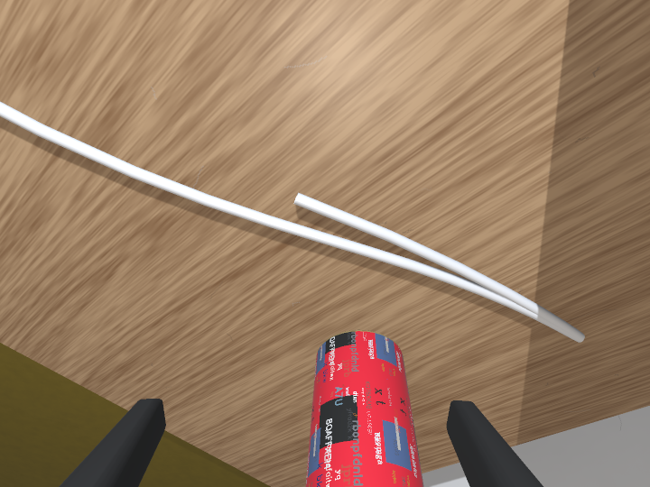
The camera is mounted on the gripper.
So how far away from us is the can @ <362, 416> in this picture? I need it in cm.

20.3 centimetres

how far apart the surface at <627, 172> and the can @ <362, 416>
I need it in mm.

193 millimetres

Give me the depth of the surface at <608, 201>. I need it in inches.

7.7 inches

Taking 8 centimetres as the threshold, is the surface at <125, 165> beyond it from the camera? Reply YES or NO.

YES

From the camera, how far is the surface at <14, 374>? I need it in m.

1.653 metres

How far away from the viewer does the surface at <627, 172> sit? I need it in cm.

18.6 centimetres

